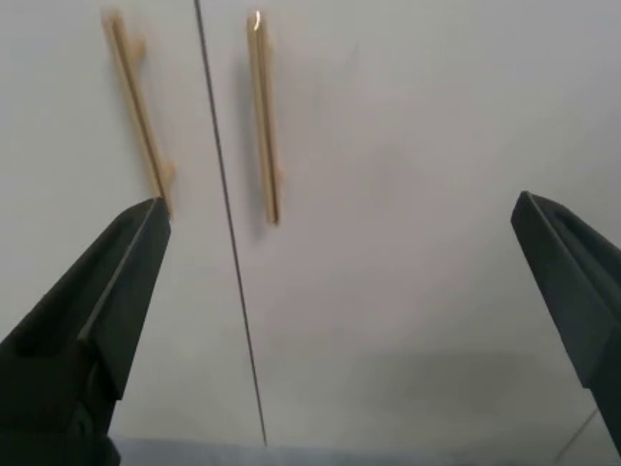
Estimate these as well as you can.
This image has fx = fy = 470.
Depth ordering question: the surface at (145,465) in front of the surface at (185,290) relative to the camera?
nope
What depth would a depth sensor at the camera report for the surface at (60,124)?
Looks like 322 millimeters.
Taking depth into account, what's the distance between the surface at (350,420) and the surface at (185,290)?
Best guess: 328 millimeters.
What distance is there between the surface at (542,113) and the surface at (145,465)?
About 817 millimeters.
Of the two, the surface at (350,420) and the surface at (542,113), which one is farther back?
It's the surface at (350,420).
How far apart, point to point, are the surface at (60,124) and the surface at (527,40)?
roughly 305 millimeters
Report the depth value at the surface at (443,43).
About 271 millimeters.
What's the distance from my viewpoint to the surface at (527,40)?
Somewhere near 268 millimeters.
